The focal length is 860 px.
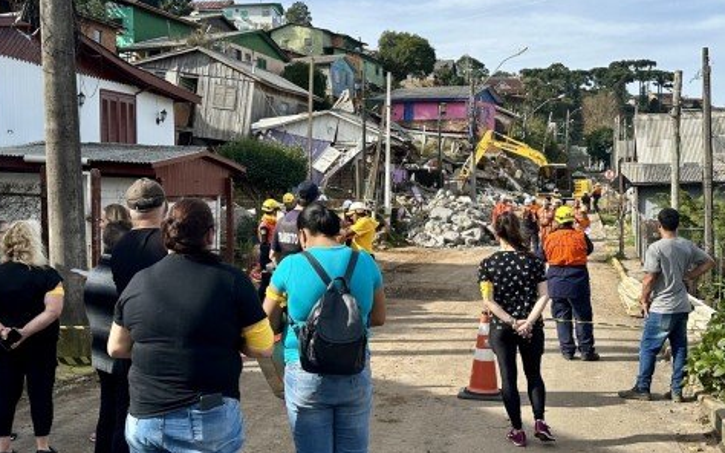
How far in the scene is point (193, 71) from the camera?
37.6 meters

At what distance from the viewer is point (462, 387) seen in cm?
869

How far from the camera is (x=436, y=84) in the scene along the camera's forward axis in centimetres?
7680

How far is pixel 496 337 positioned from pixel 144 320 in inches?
142

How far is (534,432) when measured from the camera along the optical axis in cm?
704

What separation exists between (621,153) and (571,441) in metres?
49.6

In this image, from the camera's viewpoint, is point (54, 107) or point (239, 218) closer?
point (54, 107)

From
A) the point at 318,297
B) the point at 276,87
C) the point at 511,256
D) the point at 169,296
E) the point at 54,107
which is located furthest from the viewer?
the point at 276,87

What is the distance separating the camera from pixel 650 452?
6.69m

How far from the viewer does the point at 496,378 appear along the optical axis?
27.5 feet

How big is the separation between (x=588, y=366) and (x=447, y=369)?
1.70 m

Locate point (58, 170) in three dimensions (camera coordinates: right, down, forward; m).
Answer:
(-3.50, -0.65, 9.95)

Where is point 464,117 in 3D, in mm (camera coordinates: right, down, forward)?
(7385, -7938, 62033)

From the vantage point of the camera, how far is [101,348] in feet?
17.5

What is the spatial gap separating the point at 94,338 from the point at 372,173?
2583 centimetres

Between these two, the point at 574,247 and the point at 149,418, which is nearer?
the point at 149,418

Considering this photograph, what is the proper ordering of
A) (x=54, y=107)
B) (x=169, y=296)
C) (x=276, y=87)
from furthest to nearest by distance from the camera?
1. (x=276, y=87)
2. (x=54, y=107)
3. (x=169, y=296)

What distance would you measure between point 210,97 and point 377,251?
12948 millimetres

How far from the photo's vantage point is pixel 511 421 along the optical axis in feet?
22.2

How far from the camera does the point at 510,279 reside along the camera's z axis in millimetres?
6454

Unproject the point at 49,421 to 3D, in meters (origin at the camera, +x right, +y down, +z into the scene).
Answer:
(-2.30, 1.43, 6.39)

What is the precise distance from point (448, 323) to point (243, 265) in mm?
7439

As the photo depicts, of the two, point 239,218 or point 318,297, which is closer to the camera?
point 318,297
